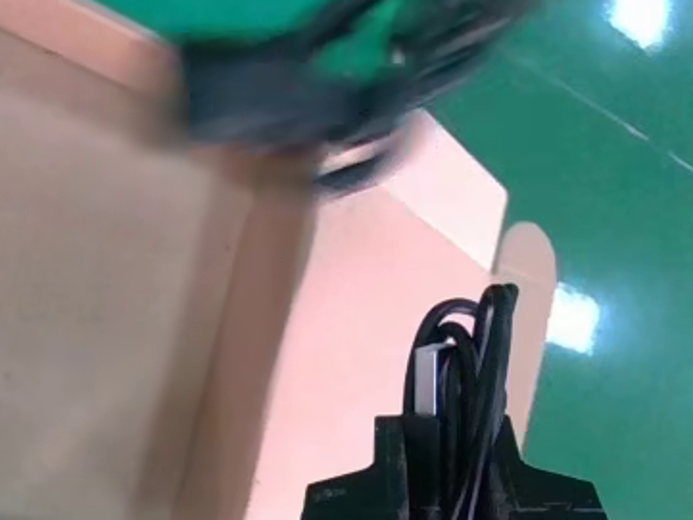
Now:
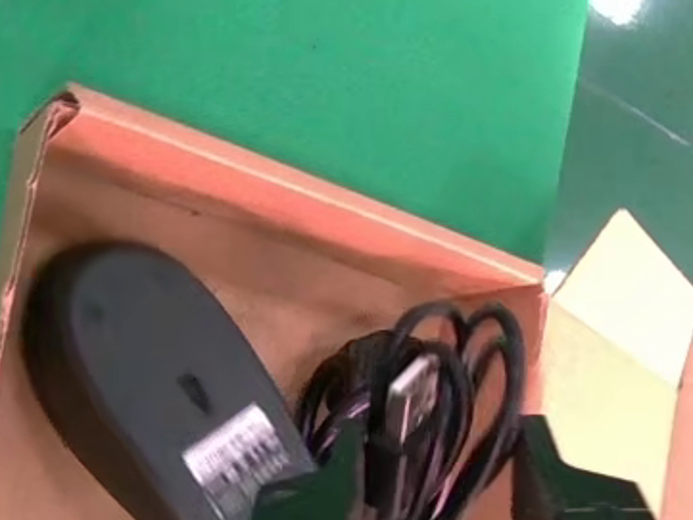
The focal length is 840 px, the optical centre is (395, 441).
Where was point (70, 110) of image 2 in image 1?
out of view
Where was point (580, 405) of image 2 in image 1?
[403, 272]
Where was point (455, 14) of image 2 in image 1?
out of view
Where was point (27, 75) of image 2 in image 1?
out of view
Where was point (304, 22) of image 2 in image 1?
out of view
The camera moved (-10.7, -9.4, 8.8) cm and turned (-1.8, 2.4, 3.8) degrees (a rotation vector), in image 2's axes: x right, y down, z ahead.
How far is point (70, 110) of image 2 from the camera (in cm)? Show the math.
In image 1: out of view, so can't triangulate
Estimated depth ≈ 20.1 cm
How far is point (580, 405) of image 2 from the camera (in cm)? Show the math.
In image 1: (403, 272)
Lens distortion: small
With the camera's turn undone = (403, 272) rotated by (1.8, -2.4, -3.8) degrees = (356, 245)
Shift in x = 356 - 580 = -224 px
Pixels from centre = 356 - 395 = -39 px
Depth = (focal length * move right - pixels from centre * move ahead) / shift = (840 * (-10.7) - (-39) * 8.8) / (-224) = (-8988 - (-343.2)) / (-224) = -8644.8 / (-224) = 38.6 cm
